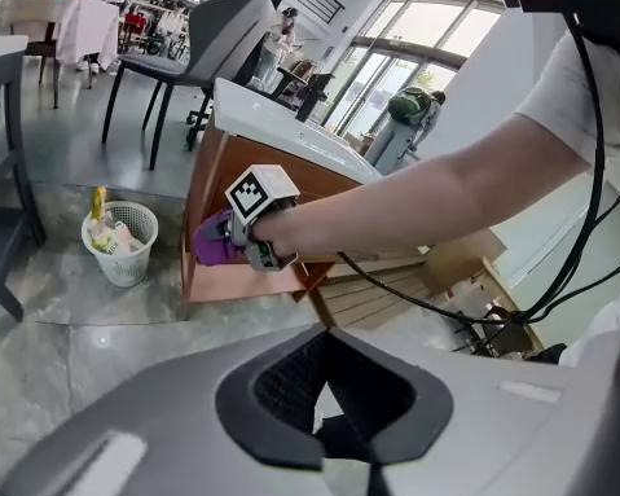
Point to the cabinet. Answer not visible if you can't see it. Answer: (221,162)
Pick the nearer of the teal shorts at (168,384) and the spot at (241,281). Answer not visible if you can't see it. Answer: not visible
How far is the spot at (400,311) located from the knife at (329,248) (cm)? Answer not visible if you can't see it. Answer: not visible
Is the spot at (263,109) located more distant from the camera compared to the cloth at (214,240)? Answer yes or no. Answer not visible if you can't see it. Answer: Yes.
